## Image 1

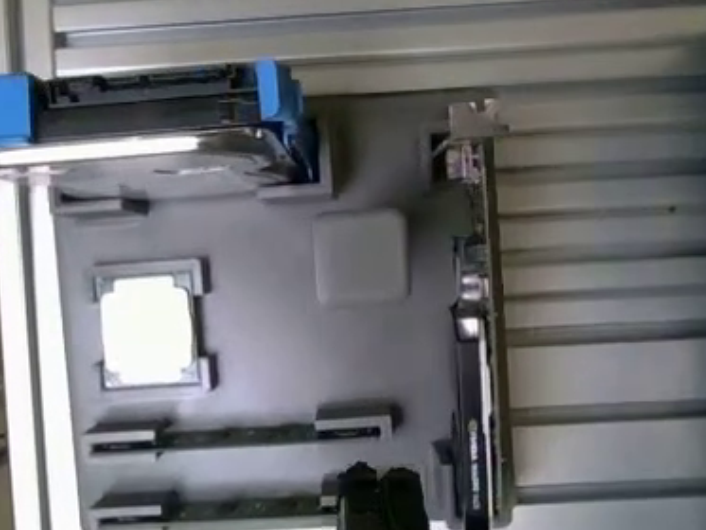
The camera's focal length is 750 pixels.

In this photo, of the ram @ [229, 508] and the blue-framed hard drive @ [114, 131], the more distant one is the ram.
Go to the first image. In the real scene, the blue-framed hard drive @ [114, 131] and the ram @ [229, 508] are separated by 21.2 centimetres, point to point.
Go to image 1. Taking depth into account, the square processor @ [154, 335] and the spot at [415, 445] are 13.5 centimetres apart.
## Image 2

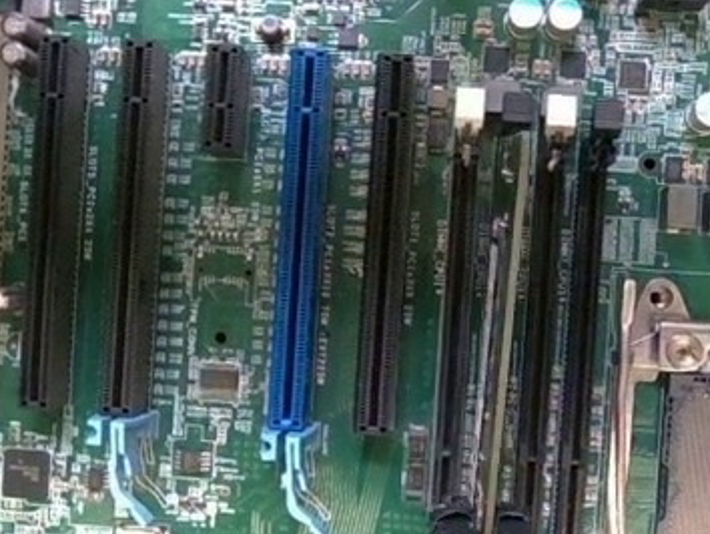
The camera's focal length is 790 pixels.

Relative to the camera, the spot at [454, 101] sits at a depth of 19.5 centimetres.
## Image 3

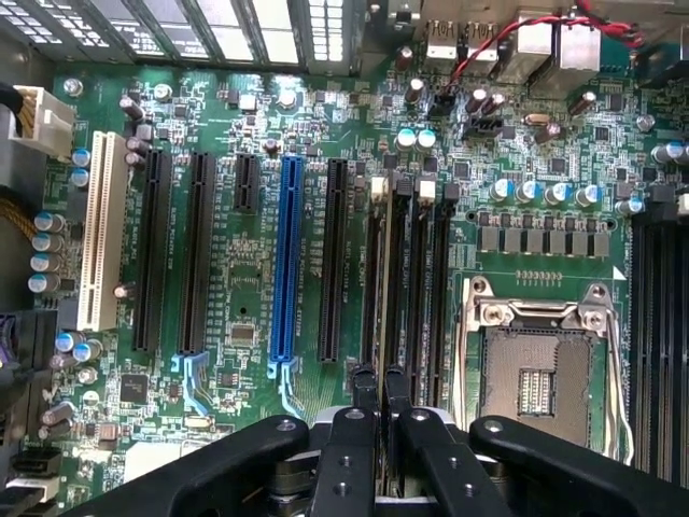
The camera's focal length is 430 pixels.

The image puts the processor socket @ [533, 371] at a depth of 19.2 centimetres.
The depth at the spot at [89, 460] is 18.9 centimetres.
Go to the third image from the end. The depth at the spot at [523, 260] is 36.9 centimetres.
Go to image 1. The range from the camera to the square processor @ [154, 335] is 34.7 centimetres.
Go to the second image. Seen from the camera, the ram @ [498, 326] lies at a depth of 18.7 centimetres.
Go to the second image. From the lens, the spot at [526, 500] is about 18.6 centimetres away.
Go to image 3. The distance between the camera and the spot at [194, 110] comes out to 19.7 centimetres.
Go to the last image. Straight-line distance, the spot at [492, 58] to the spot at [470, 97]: 1.8 centimetres.
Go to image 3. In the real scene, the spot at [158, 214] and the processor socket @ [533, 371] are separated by 18.3 centimetres, point to point.
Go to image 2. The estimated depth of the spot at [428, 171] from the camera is 19.5 centimetres.
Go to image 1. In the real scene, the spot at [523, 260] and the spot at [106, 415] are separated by 21.8 centimetres, point to point.
